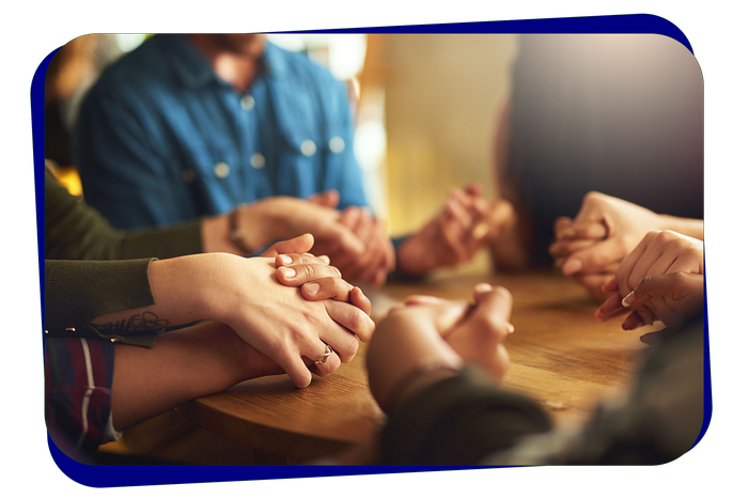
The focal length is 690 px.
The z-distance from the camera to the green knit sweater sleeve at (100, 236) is 810mm.
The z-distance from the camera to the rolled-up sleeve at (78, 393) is 677mm.
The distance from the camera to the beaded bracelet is 874mm.
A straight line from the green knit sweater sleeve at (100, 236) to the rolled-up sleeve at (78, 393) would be 208mm long.
